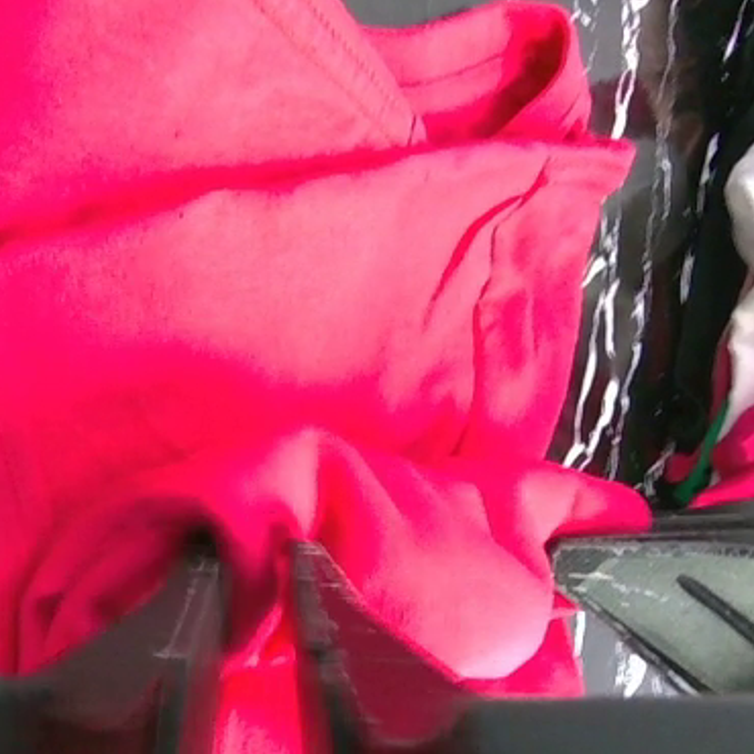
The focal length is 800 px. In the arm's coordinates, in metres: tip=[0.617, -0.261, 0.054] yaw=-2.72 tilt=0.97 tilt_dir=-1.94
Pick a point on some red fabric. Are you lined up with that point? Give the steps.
Red fabric: pixel (249, 245)
Going straight down, the gripper lands at: (146, 517)
Gap right in the image ≈ 0.013 m
Gap up in the image ≈ 0.057 m
Image right, in the arm's axes = (cos(yaw), sin(yaw)) = (cos(-2.72), sin(-2.72)) = (-0.912, -0.409)
Image up, in the arm's axes = (-sin(yaw), cos(yaw)) = (0.409, -0.912)
Move = gap right × image right + gap up × image up = 0.013 × (-0.912, -0.409) + 0.057 × (0.409, -0.912) = (0.011, -0.057) m
Goal = tip + move = (0.617, -0.261) + (0.011, -0.057) = (0.628, -0.318) m
Distance to move = √(0.011² + (-0.057)²) = 0.058 m
Lined up (within 0.02 m)? 0.058 ≥ 0.02, so no
